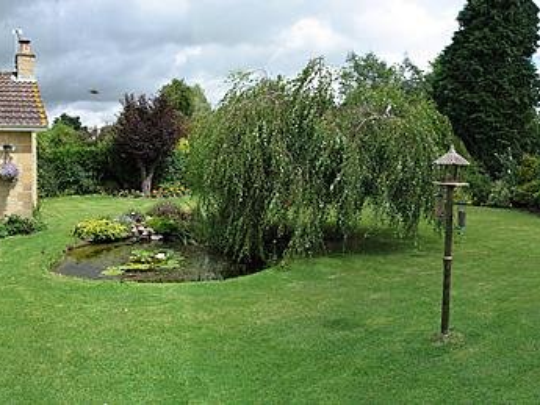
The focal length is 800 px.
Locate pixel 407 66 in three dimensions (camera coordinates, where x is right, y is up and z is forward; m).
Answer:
(6.08, 6.00, 34.94)

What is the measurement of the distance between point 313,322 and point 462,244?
248 inches

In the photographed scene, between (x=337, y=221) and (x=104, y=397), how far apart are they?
668 cm

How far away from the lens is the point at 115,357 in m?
7.16

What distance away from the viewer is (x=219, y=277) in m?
11.9

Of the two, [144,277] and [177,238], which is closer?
[144,277]

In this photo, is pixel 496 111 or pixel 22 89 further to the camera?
pixel 496 111

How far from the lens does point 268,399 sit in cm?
610

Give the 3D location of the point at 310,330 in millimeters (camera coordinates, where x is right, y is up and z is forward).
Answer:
(412, -1289, 7992)

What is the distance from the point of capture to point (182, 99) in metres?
46.0

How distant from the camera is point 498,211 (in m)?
20.8

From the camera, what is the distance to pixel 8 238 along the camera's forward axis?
15012 millimetres

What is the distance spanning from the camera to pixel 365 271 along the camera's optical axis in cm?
1127

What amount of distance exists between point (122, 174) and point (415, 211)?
17331 mm

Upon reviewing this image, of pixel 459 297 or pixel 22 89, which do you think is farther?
pixel 22 89

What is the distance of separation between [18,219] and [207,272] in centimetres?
540

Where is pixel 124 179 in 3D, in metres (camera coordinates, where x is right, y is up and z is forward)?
(-5.07, 0.82, 27.94)

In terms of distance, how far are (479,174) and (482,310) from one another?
16.0 m

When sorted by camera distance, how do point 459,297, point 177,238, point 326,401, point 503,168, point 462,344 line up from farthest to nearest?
point 503,168
point 177,238
point 459,297
point 462,344
point 326,401

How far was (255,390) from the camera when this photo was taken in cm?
631

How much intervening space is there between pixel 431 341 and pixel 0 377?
3.86m

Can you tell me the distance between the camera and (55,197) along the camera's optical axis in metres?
26.5

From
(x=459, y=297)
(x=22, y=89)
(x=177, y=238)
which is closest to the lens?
(x=459, y=297)
